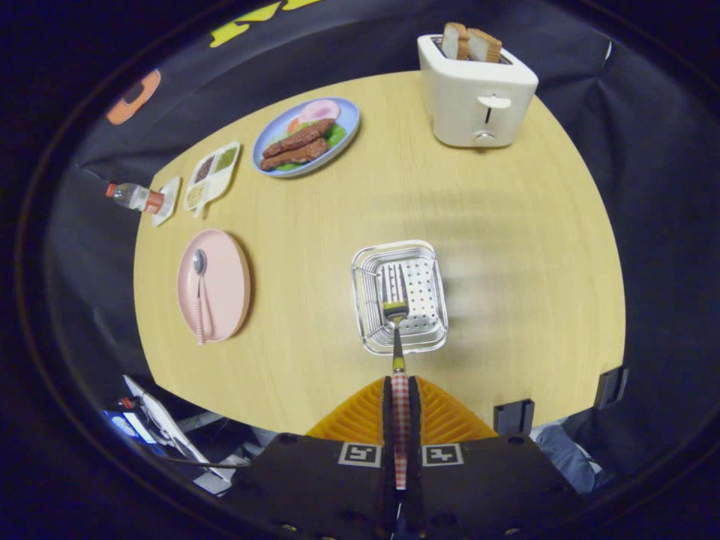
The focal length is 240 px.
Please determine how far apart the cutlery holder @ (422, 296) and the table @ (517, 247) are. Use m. 0.147 m
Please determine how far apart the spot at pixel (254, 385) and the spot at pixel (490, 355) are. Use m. 0.387 m
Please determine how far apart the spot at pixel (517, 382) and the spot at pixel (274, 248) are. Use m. 0.416 m
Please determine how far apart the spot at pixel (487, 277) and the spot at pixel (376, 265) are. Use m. 0.138 m
